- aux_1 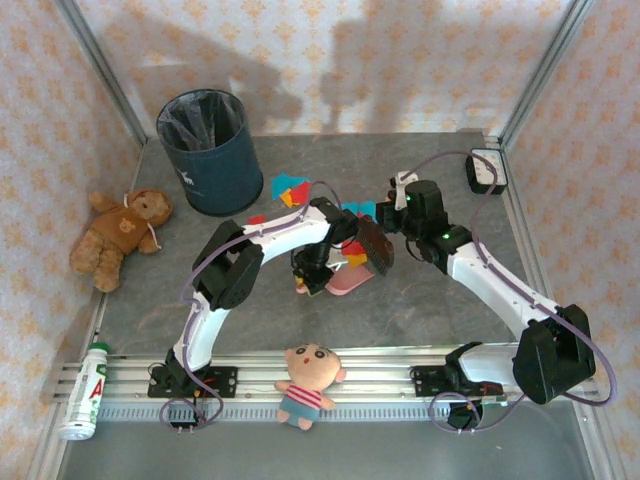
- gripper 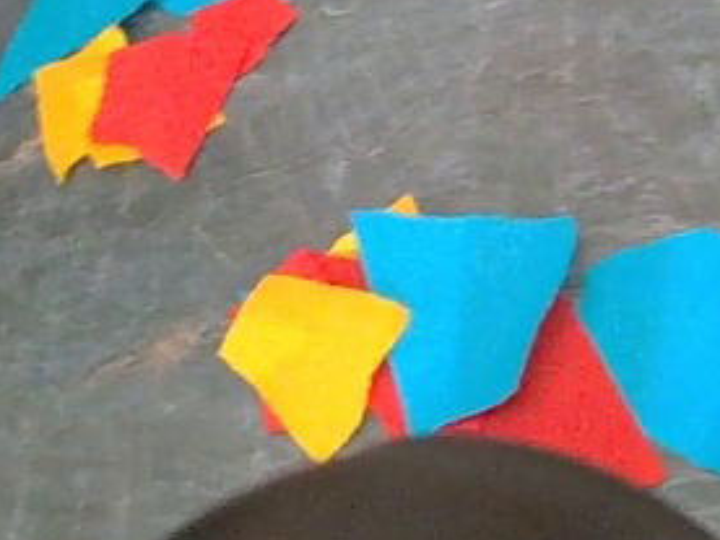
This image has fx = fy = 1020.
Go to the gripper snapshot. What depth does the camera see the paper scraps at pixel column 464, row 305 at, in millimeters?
312
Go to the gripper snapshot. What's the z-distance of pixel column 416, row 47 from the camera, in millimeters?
367
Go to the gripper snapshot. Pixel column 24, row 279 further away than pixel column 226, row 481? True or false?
true
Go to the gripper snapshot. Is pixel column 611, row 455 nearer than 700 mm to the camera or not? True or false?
true
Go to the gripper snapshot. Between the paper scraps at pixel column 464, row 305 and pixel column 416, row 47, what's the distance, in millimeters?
107
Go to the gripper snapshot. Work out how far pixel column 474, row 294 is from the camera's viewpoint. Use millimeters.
312
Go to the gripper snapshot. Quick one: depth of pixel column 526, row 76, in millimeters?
346
